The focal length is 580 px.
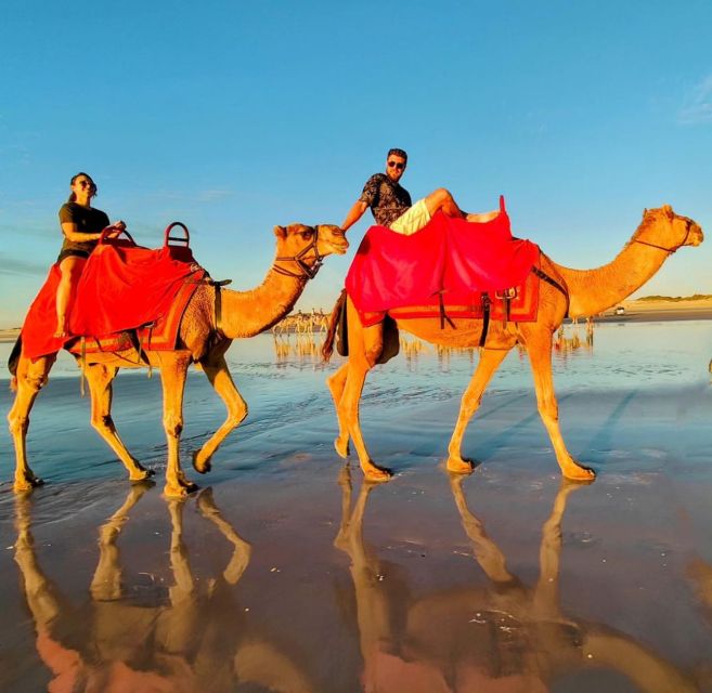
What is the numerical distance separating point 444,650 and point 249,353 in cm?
3124

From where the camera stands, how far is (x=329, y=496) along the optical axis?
5055 mm

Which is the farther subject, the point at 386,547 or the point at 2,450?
the point at 2,450

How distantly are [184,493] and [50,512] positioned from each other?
1093mm

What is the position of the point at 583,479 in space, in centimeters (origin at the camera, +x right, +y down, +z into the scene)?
(201, 117, 514)

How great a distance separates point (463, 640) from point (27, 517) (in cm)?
392

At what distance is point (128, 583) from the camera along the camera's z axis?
340cm

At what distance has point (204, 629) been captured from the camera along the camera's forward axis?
9.21 ft

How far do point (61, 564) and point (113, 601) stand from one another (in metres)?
0.81

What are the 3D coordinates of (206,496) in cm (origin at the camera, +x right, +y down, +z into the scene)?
(-133, 134, 520)

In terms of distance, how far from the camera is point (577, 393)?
36.4 feet

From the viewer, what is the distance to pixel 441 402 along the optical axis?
35.1 ft

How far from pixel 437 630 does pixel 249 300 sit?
3.75m

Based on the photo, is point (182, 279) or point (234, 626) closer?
point (234, 626)

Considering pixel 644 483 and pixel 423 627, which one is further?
pixel 644 483

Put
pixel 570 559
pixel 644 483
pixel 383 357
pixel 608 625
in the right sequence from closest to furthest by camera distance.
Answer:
pixel 608 625 → pixel 570 559 → pixel 644 483 → pixel 383 357

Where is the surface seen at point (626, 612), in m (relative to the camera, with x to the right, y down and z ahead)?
(1.30, 1.28, 2.79)

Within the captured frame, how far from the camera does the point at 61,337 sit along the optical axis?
5.97m

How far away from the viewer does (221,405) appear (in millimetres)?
11617

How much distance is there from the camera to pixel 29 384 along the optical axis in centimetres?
639

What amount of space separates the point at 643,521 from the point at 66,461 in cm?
618

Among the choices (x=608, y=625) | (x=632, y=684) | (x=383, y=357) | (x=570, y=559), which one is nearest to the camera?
(x=632, y=684)

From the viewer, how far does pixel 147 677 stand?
2434 millimetres
